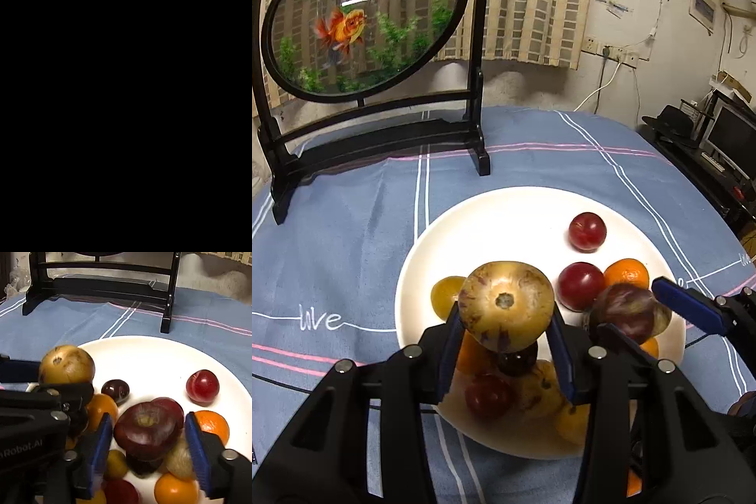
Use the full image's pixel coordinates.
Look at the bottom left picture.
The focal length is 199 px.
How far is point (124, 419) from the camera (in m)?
0.111
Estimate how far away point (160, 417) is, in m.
0.111
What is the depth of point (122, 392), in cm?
20.8
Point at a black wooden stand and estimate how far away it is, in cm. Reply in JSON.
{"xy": [101, 292], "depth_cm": 41.7}
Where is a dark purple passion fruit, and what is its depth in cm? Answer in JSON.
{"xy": [149, 429], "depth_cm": 10.4}
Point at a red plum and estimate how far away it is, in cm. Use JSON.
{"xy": [202, 386], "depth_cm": 21.3}
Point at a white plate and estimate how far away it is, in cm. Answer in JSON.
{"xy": [159, 356], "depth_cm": 27.3}
